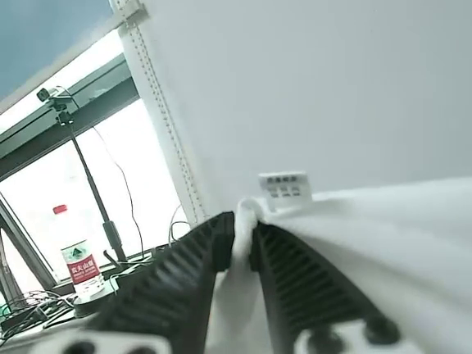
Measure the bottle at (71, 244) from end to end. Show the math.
Physical size ≈ 23.3 cm
Endpoints: (55, 206), (93, 294)
Size in pixels = √((93 - 55)² + (294 - 206)²) = 96 px
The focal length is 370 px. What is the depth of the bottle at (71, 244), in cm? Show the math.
Distance from the camera = focal length × physical size / size in pixels = 370 × 23.3 / 96 = 89.8 cm
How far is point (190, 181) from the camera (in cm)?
72.1
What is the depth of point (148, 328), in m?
0.080
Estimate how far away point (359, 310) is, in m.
0.085
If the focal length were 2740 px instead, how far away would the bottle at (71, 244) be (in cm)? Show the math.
Distance from the camera = focal length × physical size / size in pixels = 2740 × 23.3 / 96 = 665.0 cm
